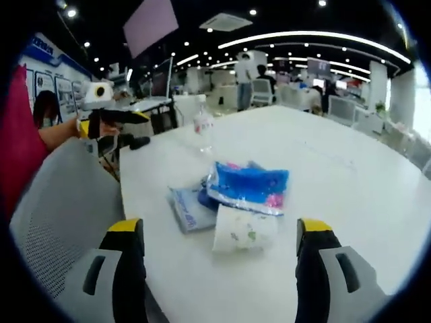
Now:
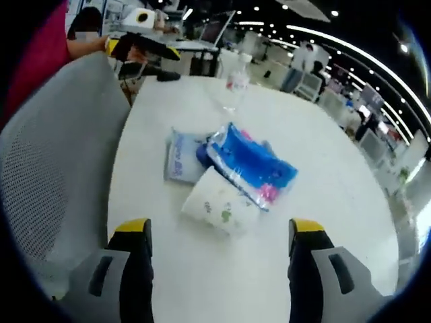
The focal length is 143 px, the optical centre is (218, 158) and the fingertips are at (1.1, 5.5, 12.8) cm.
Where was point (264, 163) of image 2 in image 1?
[259, 179]
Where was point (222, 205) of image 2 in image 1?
[244, 229]
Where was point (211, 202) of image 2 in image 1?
[234, 231]
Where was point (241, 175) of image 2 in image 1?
[245, 199]
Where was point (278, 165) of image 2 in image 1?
[271, 176]
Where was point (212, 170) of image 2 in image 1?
[222, 207]
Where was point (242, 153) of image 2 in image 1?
[237, 182]
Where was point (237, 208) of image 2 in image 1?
[257, 225]
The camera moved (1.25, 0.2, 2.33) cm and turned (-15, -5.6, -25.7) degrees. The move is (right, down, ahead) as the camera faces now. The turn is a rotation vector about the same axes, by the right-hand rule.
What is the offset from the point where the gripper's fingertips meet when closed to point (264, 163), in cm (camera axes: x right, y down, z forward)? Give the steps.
Match in image 1: (259, 179)
Lens distortion: small
Without the rotation = (259, 179) rotated by (15, 5.6, 25.7) degrees = (268, 162)
Disparity in x = 268 - 264 = 4 px, too small to triangulate
Depth ≈ 20.2 cm
Right of the camera ≈ 6.8 cm
Down from the camera ≈ 0.6 cm
Offset = (right, down, depth) - fingertips = (6.8, 0.6, 20.2) - (1.1, 5.5, 12.8) = (5.7, -4.9, 7.4) cm
Between the fingers? no
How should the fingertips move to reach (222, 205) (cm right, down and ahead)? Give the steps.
Match in image 1: (244, 229)
Lens distortion: small
Without the rotation = (244, 229) rotated by (15, 5.6, 25.7) degrees = (232, 195)
Disparity in x = 232 - 222 = 10 px
Pixels from centre = 232 - 218 = 14 px
Depth = (focal length · move right - pixels from centre · move ahead) / disparity = (143 · 1.25 - 14 · 2.33) / 10 = (178.75 - 32.62) / 10 = 146.13 / 10 = 14.6 cm
Right of the camera ≈ 0.4 cm
Down from the camera ≈ 5.0 cm
Offset = (right, down, depth) - fingertips = (0.4, 5.0, 14.6) - (1.1, 5.5, 12.8) = (-0.7, -0.5, 1.8) cm
Between the fingers? no
